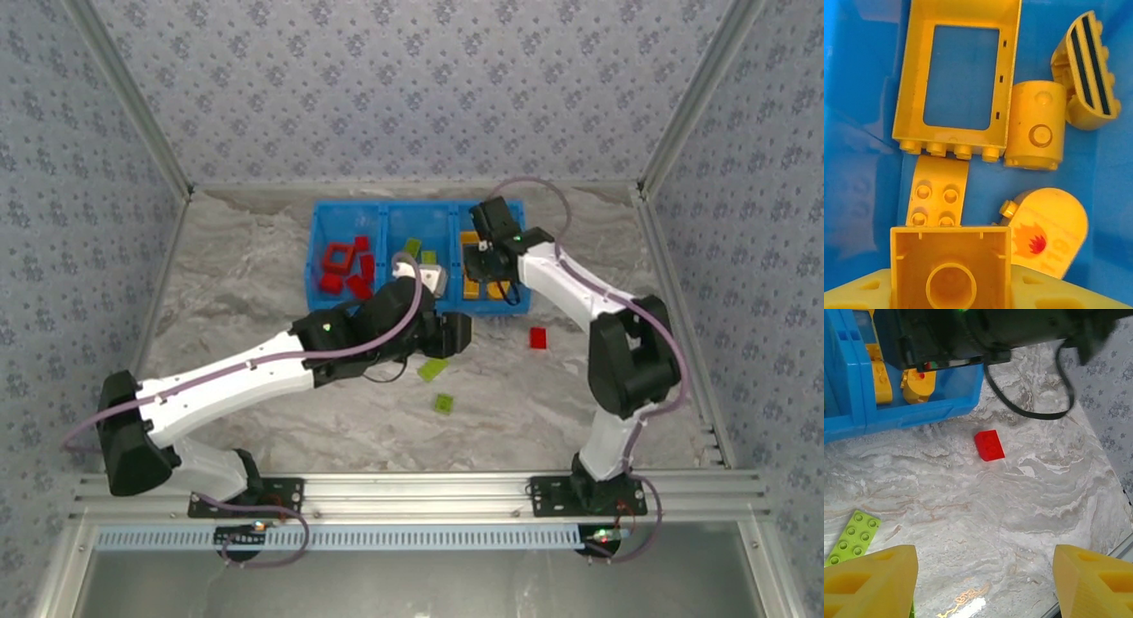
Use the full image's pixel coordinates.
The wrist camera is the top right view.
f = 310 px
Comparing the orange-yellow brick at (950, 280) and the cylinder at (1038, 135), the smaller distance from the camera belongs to the orange-yellow brick.
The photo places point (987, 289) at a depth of 8cm.
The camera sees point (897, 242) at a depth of 8cm.
